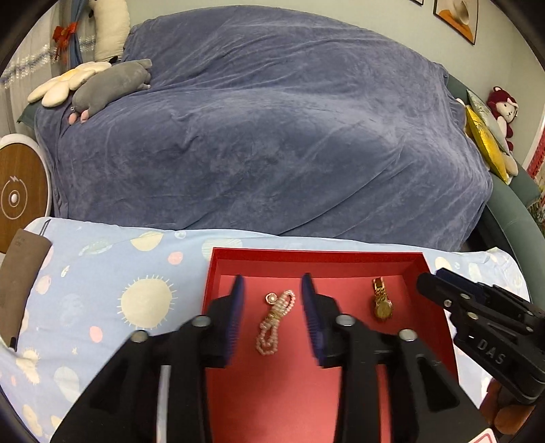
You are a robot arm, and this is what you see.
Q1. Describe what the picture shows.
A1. Black gripper fingers reach over an open red box holding a string of pale beads and a small gold item, on a patterned cloth in front of a sofa draped with a large grey-blue cover.

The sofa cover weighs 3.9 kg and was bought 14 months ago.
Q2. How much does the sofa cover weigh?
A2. 3.9 kg

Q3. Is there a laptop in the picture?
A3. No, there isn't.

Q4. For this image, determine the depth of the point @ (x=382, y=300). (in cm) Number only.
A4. 21

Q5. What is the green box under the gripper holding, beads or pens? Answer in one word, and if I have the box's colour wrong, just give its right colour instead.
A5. Red

